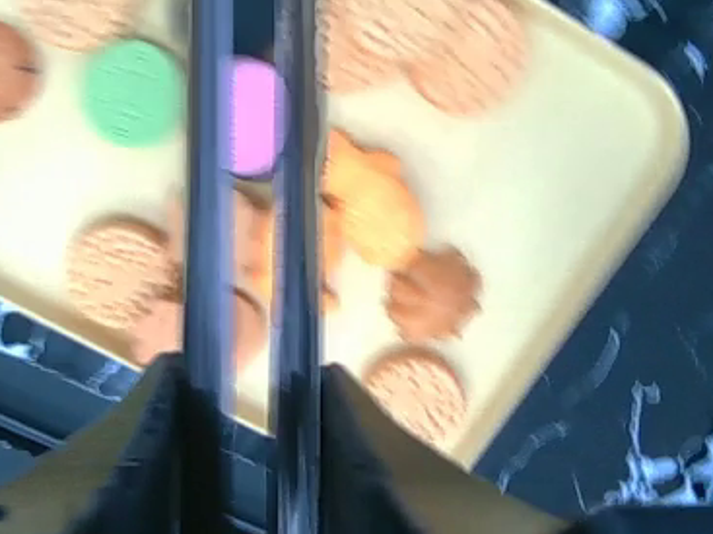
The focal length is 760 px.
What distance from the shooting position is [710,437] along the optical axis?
1.305ft

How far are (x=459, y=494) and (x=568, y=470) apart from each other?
1.088ft

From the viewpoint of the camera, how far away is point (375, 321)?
35.4 cm

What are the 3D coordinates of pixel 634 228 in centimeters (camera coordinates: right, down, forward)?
(12.2, -1.7, 35.6)

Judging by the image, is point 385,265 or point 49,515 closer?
point 49,515

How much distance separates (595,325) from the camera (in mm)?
372

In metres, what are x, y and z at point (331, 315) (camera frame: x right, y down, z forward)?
(-0.012, 0.022, 0.350)

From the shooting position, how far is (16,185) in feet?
1.03

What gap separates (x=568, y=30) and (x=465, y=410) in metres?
0.17

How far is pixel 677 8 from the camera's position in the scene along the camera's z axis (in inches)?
13.32

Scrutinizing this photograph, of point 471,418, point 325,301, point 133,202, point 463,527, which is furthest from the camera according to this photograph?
point 471,418

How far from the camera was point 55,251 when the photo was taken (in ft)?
1.06

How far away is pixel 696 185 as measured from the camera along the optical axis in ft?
1.18

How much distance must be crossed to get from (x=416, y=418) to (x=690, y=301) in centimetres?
14.0

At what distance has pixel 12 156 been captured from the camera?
31.1 centimetres

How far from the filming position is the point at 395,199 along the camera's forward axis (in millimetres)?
323

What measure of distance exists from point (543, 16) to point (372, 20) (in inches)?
2.91

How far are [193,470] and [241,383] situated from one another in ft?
0.76

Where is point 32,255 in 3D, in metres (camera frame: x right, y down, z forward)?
(-0.144, -0.005, 0.323)

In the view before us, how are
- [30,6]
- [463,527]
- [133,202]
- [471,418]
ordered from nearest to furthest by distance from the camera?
[463,527], [30,6], [133,202], [471,418]

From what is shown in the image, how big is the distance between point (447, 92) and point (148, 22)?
4.95 inches

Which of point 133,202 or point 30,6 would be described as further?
point 133,202

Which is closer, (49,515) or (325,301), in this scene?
(49,515)
